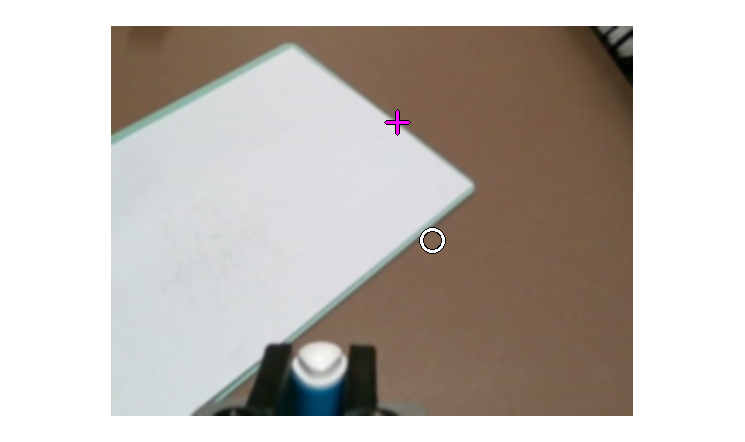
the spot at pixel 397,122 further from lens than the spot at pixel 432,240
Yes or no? yes
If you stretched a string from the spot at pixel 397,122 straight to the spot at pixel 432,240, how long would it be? 4 in
